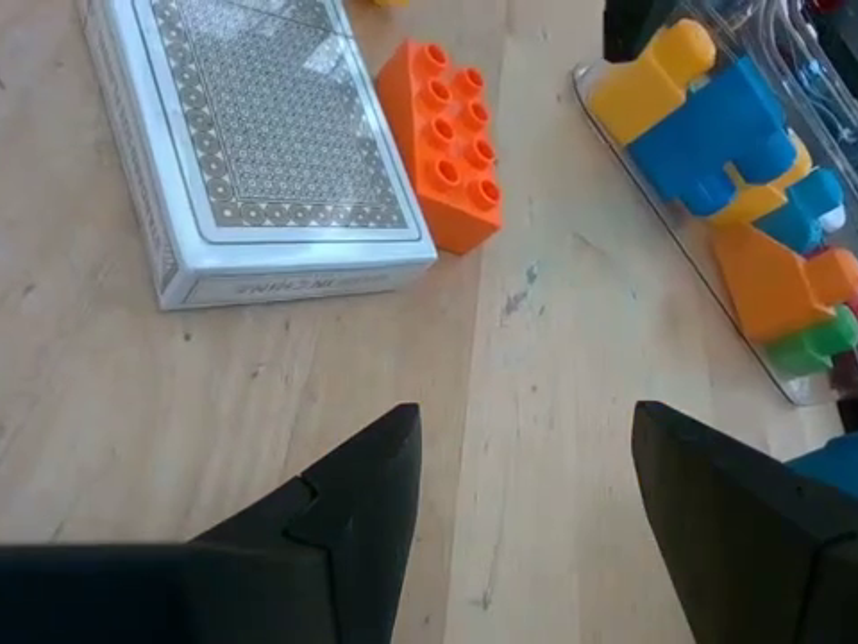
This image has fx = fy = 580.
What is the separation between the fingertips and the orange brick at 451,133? 10.2cm in a straight line.
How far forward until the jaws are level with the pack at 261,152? Something like 4.1cm.
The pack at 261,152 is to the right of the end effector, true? No
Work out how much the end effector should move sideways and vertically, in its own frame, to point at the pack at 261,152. Move 5.8cm to the left and 4.6cm up.
